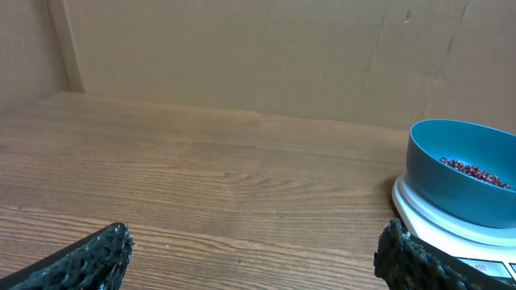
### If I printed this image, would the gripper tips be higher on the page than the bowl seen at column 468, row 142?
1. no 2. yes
1. no

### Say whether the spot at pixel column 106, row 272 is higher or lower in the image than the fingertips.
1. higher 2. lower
2. lower

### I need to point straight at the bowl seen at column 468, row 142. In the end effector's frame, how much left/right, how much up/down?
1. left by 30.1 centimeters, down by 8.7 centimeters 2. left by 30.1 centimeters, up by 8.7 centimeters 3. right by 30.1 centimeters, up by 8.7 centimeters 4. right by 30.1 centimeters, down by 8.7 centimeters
4. right by 30.1 centimeters, down by 8.7 centimeters

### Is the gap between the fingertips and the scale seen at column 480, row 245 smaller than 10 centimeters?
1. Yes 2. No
2. No

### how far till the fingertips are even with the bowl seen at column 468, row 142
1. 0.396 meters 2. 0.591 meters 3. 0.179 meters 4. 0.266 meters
4. 0.266 meters

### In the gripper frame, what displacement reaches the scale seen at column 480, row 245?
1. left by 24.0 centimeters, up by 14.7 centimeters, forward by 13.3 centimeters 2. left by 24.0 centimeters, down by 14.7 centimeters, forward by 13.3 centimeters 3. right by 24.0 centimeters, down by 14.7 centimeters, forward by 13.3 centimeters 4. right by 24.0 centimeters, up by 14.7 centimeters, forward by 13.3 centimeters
3. right by 24.0 centimeters, down by 14.7 centimeters, forward by 13.3 centimeters

